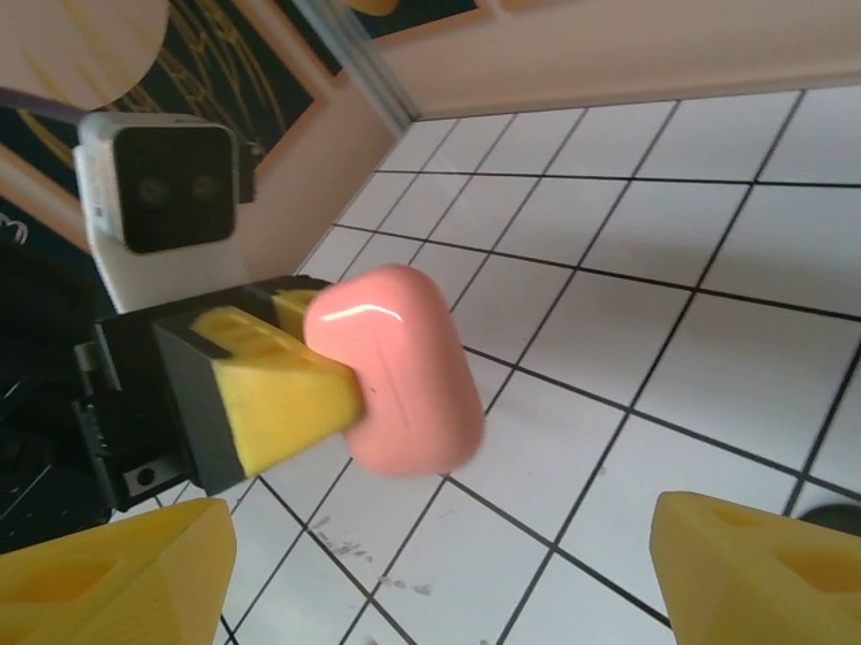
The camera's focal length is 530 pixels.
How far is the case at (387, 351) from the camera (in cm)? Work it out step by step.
Physical span ≈ 5.7 cm
Edge pixels: (358, 277), (435, 473)
Span in pixels = √((435 - 358)² + (473 - 277)²) = 211 px
Distance = focal length · physical span / span in pixels = 530 · 5.7 / 211 = 14.3 cm
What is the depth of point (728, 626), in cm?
7.0
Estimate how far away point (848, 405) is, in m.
0.28
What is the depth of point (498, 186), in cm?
57.1
